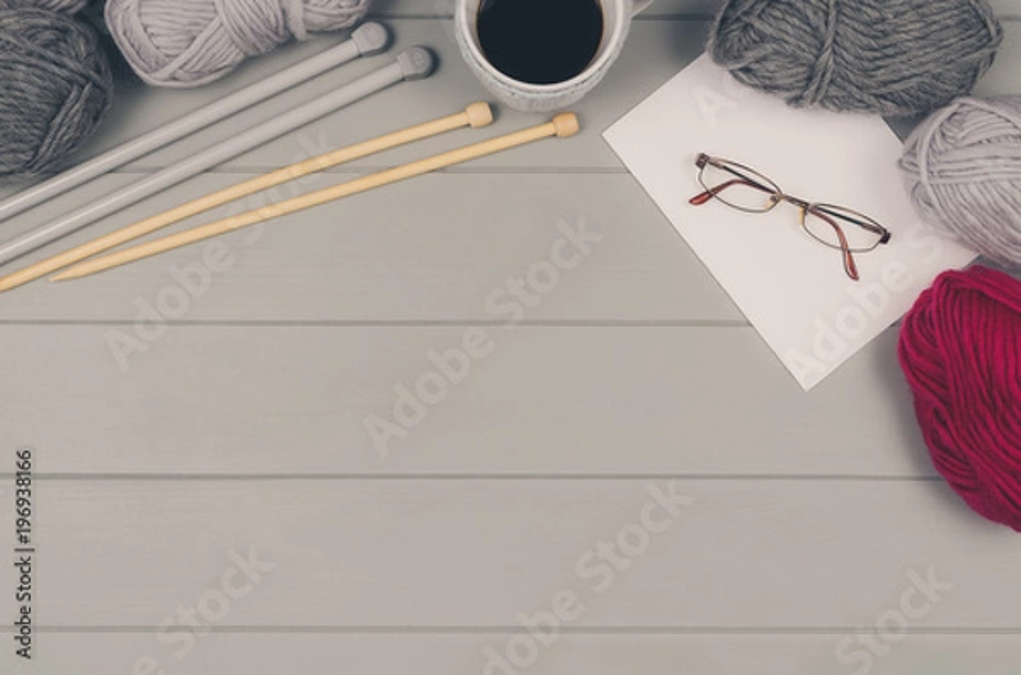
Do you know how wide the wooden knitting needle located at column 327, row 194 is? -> Maybe 0.7 cm.
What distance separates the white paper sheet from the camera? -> Roughly 91.1 cm.
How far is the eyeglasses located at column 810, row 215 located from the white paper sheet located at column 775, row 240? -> roughly 2.8 cm
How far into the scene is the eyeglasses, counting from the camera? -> Somewhere near 90.9 cm.
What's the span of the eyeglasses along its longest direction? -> Roughly 13.4 cm.
